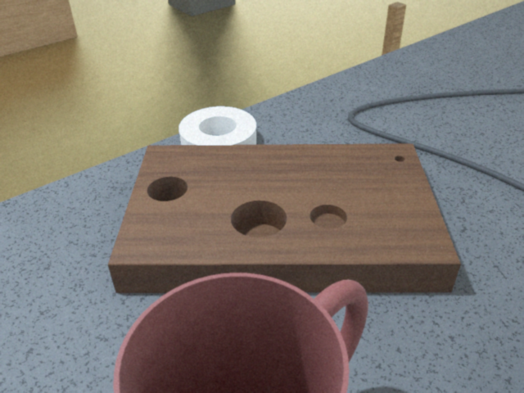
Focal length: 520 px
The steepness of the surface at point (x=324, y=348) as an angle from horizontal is 90°.
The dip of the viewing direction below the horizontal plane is 39°.
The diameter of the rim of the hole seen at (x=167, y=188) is 2.8cm.
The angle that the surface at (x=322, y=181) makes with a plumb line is 90°.
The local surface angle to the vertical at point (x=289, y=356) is 0°.
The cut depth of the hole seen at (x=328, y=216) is 0.8cm.
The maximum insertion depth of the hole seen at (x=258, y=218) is 2.1cm.
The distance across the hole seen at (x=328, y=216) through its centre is 2.4cm.
